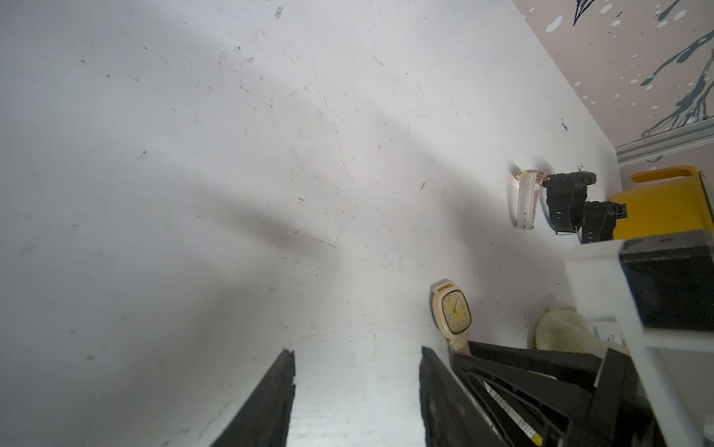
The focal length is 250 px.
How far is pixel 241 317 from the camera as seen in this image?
0.124m

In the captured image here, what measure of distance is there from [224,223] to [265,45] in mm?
110

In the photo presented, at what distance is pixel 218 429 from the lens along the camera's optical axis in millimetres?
111

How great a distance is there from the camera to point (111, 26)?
11.7 centimetres

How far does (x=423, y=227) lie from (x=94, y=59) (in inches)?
8.26

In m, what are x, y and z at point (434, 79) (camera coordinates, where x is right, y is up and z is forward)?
(0.082, 0.133, 0.257)

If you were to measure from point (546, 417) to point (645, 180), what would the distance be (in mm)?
686

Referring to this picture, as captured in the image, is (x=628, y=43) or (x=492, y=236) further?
(x=628, y=43)

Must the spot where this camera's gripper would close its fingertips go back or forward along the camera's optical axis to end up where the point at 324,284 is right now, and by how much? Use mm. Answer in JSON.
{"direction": "forward", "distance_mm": 55}

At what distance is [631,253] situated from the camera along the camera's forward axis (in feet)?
0.344

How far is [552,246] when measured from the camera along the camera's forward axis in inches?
13.39

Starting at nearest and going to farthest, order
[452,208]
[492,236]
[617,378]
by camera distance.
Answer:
[617,378] → [452,208] → [492,236]

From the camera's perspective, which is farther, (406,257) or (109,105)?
(406,257)

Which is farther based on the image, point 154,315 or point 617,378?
point 617,378

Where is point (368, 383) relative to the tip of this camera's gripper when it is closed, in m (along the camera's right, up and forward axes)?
(0.008, -0.044, 0.059)

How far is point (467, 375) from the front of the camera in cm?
18.0

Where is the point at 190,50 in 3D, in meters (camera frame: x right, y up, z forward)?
(-0.088, 0.084, 0.134)

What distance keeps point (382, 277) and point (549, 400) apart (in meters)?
0.107

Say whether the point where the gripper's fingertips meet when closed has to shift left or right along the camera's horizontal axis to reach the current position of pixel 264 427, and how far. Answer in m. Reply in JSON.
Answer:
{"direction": "left", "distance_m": 0.024}

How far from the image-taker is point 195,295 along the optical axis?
0.115m

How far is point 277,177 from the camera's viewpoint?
0.147 metres

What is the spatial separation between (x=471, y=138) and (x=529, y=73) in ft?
0.857

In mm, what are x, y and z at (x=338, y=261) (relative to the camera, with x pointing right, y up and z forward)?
(-11, -25, 158)

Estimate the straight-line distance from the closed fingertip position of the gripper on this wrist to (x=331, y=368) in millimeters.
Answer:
58

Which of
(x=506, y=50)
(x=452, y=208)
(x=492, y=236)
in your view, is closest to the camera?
(x=452, y=208)

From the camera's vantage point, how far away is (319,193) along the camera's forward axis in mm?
160

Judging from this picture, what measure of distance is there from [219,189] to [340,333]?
101mm
